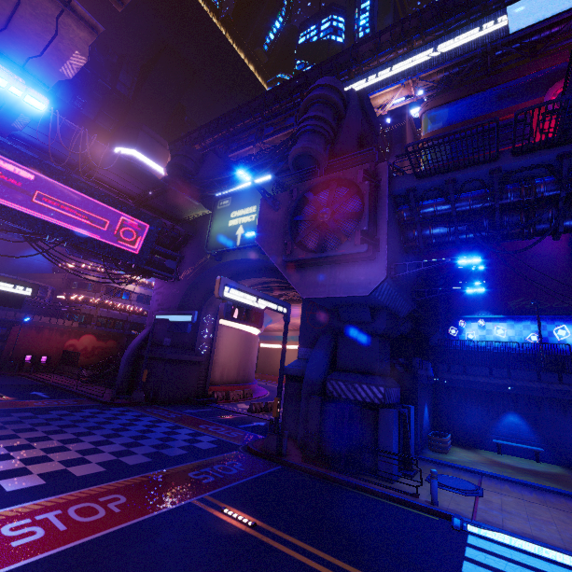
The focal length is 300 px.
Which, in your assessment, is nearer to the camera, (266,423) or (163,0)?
(266,423)

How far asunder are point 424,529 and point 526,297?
977 inches

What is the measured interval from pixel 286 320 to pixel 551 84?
1461 inches

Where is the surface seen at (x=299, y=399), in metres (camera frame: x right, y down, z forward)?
(0.82, 6.72, 17.78)

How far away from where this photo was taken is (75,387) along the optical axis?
27.3 meters

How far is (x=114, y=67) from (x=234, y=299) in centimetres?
8535

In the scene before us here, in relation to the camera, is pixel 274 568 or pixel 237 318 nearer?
pixel 274 568

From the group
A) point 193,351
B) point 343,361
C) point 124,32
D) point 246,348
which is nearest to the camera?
point 343,361

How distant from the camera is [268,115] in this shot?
51127 millimetres

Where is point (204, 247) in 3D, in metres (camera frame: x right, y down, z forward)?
(-7.16, -3.39, 26.17)

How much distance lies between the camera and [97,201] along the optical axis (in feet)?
70.5

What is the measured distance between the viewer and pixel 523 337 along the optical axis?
82.2 feet

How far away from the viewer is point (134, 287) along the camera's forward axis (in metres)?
47.8

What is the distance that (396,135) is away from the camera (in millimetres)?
49938

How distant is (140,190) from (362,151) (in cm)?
1698

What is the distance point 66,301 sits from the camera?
42.0 m

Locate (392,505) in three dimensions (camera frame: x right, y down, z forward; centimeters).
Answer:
(366, 756, 1046)

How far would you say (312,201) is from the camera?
1423 cm

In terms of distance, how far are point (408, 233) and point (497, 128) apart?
18.3 feet

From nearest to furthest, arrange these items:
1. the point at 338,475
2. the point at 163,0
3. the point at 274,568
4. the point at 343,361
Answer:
the point at 274,568
the point at 338,475
the point at 343,361
the point at 163,0

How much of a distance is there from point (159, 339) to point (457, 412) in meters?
24.8

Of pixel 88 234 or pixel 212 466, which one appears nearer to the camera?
pixel 212 466

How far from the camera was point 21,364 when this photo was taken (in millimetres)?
35595
